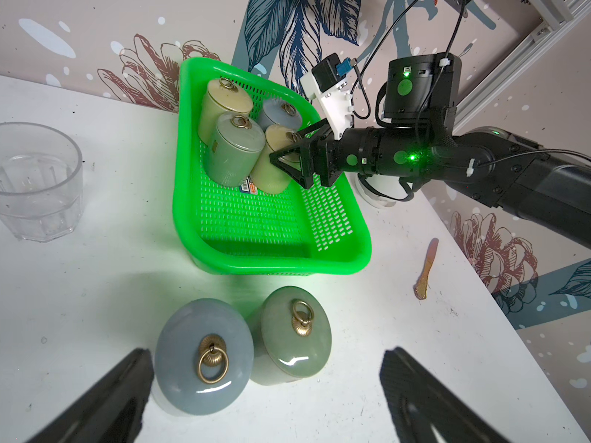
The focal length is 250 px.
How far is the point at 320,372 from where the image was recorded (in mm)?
327

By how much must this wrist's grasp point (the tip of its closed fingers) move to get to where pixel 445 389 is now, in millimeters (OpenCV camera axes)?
(53, -4, -18)

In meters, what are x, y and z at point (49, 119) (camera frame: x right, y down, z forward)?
(-0.349, -0.136, 0.312)

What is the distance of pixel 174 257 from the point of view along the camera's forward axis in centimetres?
30.4

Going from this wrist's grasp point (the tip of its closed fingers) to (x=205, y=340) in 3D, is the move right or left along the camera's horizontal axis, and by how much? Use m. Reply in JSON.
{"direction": "left", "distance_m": 0.061}

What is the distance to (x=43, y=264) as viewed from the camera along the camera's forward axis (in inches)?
9.04

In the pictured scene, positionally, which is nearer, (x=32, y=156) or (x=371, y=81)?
(x=32, y=156)

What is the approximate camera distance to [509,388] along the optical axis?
1.641ft

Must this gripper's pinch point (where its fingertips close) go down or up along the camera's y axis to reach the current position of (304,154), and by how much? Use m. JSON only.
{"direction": "up", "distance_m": 0.132}

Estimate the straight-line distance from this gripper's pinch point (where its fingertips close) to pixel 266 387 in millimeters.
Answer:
228

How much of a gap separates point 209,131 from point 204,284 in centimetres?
24.6

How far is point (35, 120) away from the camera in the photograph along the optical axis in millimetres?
301

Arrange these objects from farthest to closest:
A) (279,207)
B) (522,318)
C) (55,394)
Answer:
(522,318) > (279,207) > (55,394)

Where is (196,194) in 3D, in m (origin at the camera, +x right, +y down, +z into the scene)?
(-0.154, -0.039, 0.369)

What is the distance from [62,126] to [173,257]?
24.6 centimetres

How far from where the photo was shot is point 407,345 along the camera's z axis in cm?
42.9

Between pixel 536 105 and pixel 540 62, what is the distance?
9.1 centimetres

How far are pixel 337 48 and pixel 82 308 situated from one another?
1.967 ft

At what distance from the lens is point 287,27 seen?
0.458 meters

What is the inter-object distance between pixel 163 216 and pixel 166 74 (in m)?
0.275

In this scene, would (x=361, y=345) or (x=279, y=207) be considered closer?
(x=361, y=345)

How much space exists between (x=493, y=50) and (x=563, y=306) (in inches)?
23.23

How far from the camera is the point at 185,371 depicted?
6.87 inches

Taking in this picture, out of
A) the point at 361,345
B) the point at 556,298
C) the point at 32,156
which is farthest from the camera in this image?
the point at 556,298

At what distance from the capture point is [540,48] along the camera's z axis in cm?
63.8

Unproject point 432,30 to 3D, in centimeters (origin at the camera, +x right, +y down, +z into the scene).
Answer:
(29.8, -39.6, 57.8)

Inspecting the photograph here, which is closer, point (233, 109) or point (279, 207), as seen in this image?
point (233, 109)
